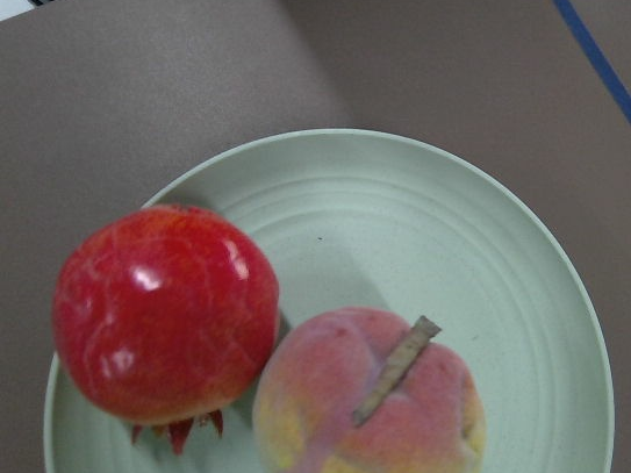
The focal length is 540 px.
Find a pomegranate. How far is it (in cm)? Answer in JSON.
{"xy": [163, 314], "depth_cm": 17.0}
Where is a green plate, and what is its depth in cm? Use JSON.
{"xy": [500, 285], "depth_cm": 25.6}
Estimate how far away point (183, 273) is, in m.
0.174
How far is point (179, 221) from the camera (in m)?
0.185
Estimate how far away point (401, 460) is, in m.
0.152
